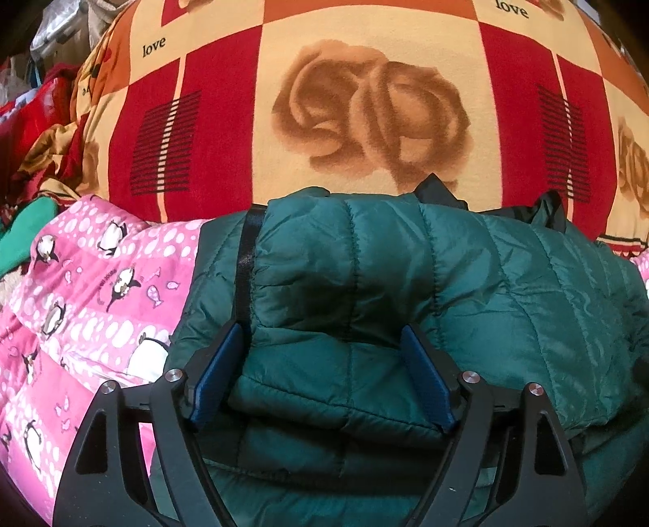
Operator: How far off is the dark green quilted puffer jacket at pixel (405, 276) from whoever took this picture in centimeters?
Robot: 11.4
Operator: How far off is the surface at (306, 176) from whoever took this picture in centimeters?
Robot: 23.3
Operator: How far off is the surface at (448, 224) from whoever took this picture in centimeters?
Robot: 12.9
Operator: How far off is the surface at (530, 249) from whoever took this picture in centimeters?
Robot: 12.4
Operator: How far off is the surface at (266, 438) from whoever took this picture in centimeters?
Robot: 8.5
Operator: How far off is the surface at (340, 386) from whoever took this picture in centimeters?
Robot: 8.7
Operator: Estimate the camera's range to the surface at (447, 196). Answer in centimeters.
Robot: 19.4
